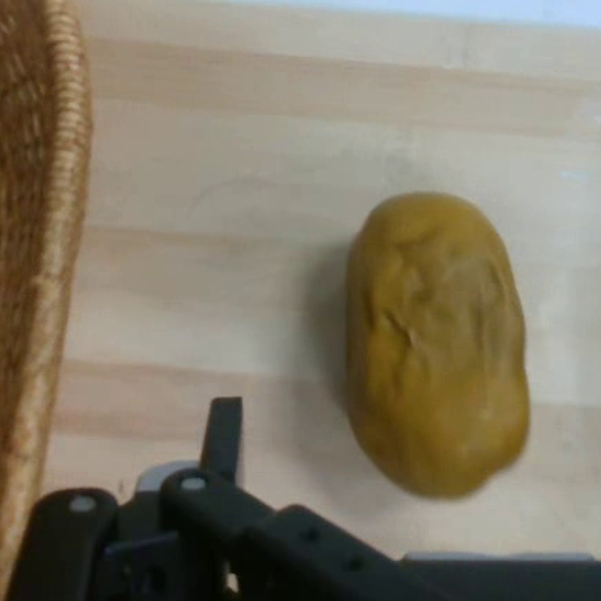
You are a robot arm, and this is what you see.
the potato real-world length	89 mm.
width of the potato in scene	51 mm.
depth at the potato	234 mm.
